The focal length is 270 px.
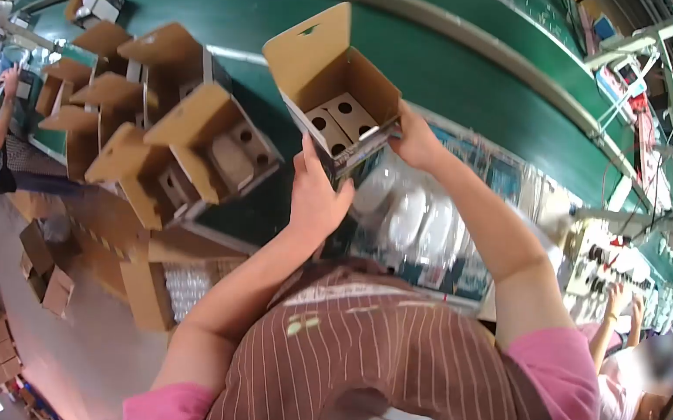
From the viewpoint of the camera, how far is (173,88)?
45.4cm

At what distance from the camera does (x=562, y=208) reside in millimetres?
585

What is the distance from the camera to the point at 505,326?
24.4cm

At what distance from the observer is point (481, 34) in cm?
45.8

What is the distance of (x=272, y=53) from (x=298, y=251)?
0.259 m

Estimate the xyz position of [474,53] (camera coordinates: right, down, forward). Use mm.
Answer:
(328, -356, 486)

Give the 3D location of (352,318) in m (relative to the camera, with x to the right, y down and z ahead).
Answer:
(0.015, 0.093, 0.217)

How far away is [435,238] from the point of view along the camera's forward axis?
45.6cm

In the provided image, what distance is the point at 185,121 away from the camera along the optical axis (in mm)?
315

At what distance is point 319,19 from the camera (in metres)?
0.249

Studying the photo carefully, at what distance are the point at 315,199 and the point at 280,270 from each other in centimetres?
10.9

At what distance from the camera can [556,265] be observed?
603 millimetres

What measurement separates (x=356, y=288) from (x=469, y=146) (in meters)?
0.445

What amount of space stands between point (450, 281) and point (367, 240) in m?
0.234

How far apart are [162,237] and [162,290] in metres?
0.246

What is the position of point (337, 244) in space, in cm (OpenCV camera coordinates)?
(0.3, 7.2, 56.1)

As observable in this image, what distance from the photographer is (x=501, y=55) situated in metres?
0.466
